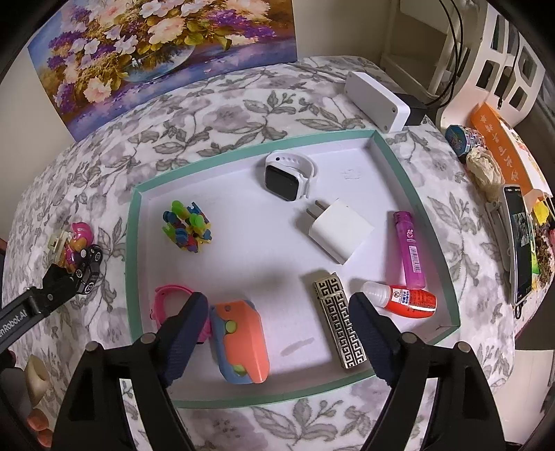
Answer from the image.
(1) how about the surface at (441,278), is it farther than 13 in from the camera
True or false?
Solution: false
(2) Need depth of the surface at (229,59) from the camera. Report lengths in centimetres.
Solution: 30.4 cm
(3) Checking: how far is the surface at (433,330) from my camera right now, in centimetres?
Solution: 15.3 cm
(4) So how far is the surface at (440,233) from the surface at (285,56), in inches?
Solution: 16.5 in
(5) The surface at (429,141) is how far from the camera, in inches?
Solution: 9.4 in
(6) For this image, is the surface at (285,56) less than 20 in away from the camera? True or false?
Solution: true
